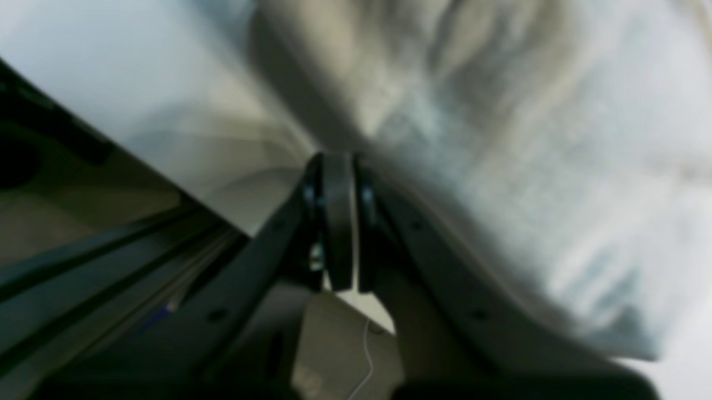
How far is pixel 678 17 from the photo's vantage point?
139 millimetres

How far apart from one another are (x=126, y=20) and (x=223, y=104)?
0.044 meters

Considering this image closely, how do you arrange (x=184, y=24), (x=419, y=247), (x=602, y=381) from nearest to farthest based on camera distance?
(x=602, y=381) → (x=419, y=247) → (x=184, y=24)

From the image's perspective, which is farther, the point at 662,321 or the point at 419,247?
the point at 662,321

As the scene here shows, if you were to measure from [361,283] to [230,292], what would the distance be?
4.6 cm

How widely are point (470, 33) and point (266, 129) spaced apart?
90 millimetres

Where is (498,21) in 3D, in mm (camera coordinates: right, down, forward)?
(57, -71, 131)

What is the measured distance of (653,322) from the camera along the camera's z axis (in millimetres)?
157

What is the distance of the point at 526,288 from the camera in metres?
0.150

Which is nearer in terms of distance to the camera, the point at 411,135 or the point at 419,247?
the point at 419,247

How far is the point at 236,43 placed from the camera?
12.0 cm

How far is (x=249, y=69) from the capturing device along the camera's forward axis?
0.122 meters

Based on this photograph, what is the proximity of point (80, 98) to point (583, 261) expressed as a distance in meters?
0.216

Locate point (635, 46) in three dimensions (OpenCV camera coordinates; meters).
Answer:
(0.117, -0.064, 0.138)

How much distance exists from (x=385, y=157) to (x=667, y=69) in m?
0.127

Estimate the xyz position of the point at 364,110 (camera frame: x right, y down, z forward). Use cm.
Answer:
(0.3, -3.5, 12.9)

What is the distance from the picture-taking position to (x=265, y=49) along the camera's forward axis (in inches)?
4.79

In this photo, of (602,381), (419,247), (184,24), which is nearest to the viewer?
(602,381)

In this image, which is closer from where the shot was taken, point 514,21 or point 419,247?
point 419,247

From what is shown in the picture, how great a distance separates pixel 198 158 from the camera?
4.91 inches

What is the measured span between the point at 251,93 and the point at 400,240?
84 millimetres

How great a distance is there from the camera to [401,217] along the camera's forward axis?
86 mm

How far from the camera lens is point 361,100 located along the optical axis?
0.423 feet
